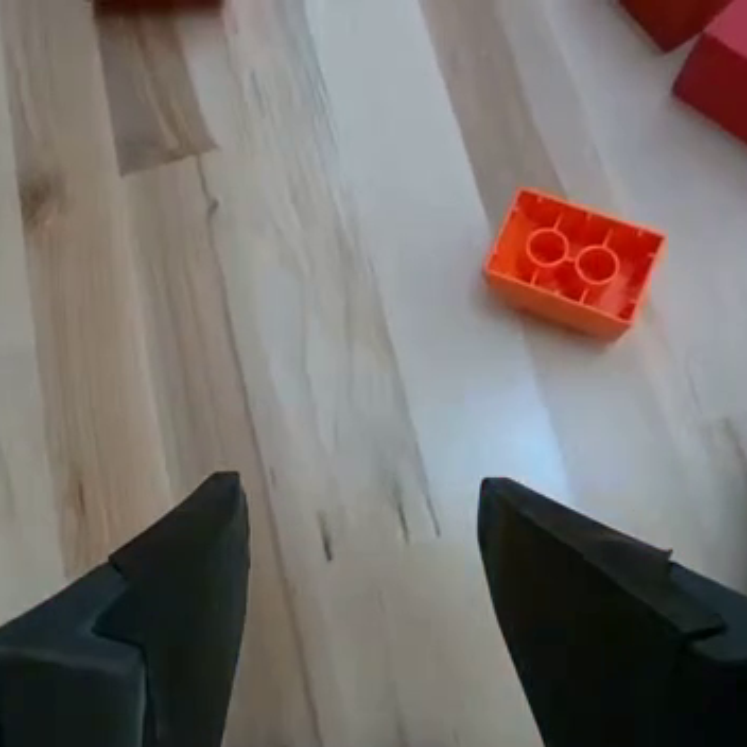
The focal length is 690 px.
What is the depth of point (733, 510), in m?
0.213
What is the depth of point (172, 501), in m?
0.243
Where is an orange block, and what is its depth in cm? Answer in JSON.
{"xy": [571, 264], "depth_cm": 21.8}
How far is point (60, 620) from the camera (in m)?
0.063
